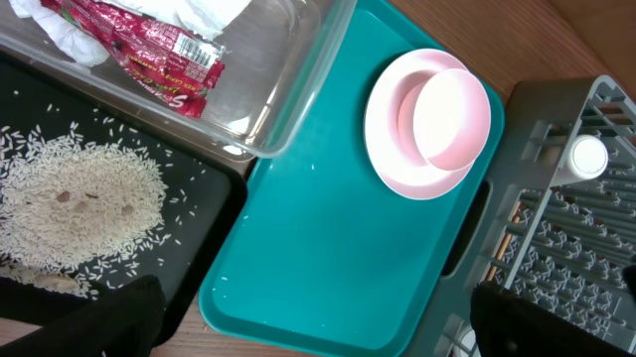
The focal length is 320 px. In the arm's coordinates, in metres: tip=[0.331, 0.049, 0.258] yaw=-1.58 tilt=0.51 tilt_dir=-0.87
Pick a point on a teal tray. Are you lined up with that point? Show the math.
Teal tray: at (316, 288)
Where the gripper would land: (219, 180)
Offset right in the image ≈ 0.111 m
Offset up in the image ≈ -0.140 m
Image right, in the arm's axes = (cos(yaw), sin(yaw)) = (cos(-1.58), sin(-1.58)) = (-0.009, -1.000)
Image up, in the arm's axes = (-sin(yaw), cos(yaw)) = (1.000, -0.009)
Move = offset right · image right + offset up · image up = 0.111 · (-0.009, -1.000) + (-0.140) · (1.000, -0.009) = (-0.141, -0.110) m
New position = tip + move = (0.331, 0.049) + (-0.141, -0.110) = (0.190, -0.061) m
Length of the move = √((-0.141)² + (-0.110)²) = 0.179 m
Lined up (within 0.02 m)? 0.179 ≥ 0.02, so no
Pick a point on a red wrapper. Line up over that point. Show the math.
Red wrapper: at (169, 59)
Where the gripper would land: (219, 180)
Offset right in the image ≈ -0.042 m
Offset up in the image ≈ 0.110 m
Image right, in the arm's axes = (cos(yaw), sin(yaw)) = (cos(-1.58), sin(-1.58)) = (-0.009, -1.000)
Image up, in the arm's axes = (-sin(yaw), cos(yaw)) = (1.000, -0.009)
Move = offset right · image right + offset up · image up = -0.042 · (-0.009, -1.000) + 0.110 · (1.000, -0.009) = (0.110, 0.041) m
New position = tip + move = (0.331, 0.049) + (0.110, 0.041) = (0.441, 0.090) m
Length of the move = √(0.110² + 0.041²) = 0.117 m
Lined up to begin with (within 0.02 m)? 0.117 ≥ 0.02, so no
